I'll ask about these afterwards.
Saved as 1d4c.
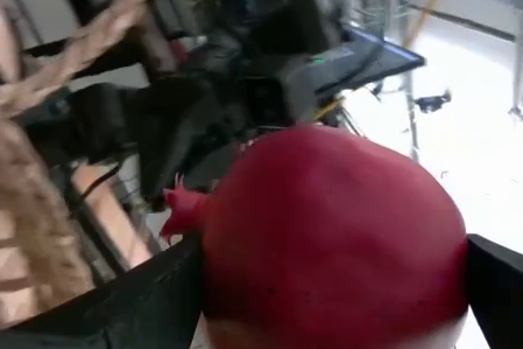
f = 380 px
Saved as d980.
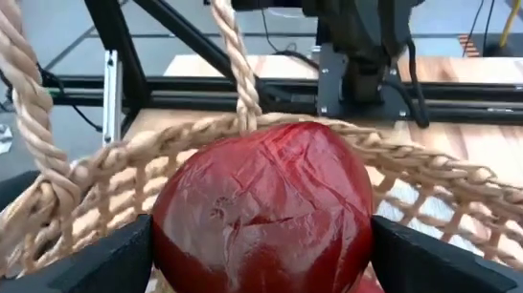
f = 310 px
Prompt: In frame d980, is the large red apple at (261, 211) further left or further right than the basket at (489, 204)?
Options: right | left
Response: left

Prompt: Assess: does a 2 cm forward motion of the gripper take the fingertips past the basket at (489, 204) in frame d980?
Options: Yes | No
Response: No

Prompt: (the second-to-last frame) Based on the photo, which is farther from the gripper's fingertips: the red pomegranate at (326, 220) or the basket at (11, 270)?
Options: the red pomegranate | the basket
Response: the basket

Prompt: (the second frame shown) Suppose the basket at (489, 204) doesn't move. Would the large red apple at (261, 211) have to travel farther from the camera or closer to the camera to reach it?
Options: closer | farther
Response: farther

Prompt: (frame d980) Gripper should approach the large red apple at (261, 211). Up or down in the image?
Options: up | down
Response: up

